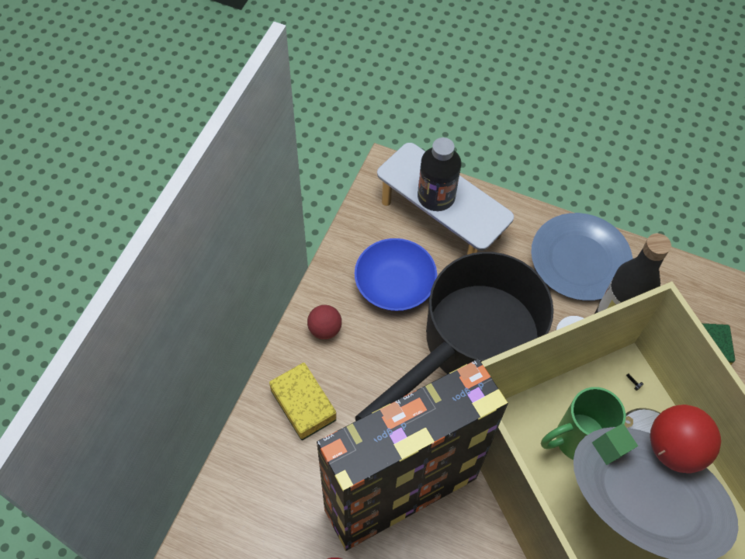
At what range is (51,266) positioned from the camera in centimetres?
206.0

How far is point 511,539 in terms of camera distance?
1.148 metres

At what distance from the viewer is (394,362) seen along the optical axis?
4.155ft

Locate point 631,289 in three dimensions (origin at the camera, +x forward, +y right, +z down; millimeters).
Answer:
(1161, 340, 14)

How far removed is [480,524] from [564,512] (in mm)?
112

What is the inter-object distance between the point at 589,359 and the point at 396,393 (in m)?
0.311

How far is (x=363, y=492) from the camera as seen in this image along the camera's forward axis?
938mm

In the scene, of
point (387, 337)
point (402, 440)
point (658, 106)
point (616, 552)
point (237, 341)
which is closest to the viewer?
point (402, 440)

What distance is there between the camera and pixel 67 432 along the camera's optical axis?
1117 mm

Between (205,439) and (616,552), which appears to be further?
(205,439)

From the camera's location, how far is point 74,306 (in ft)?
6.597

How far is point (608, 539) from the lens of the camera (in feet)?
3.767

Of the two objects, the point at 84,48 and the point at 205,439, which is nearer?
the point at 205,439

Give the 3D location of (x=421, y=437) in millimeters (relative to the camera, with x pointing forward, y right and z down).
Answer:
(920, 50, 164)

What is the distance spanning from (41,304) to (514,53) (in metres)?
1.380

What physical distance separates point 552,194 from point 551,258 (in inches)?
34.22

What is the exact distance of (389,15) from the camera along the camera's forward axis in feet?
8.096
